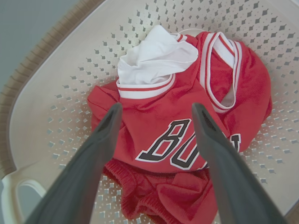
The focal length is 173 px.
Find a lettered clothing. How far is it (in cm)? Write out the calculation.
Position in the image: (249, 95)
Endpoints: (122, 211), (217, 32)
Size in the image = sqrt((217 - 122)^2 + (211 - 32)^2) = 203 px
True size: about 24.8 cm
Distance = focal length * true size / size in the image = 173 * 24.8 / 203 = 21.1 cm
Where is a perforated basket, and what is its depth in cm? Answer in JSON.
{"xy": [249, 19], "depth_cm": 20.4}
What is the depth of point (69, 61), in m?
0.163
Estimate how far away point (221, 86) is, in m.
0.231
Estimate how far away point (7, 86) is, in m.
0.131
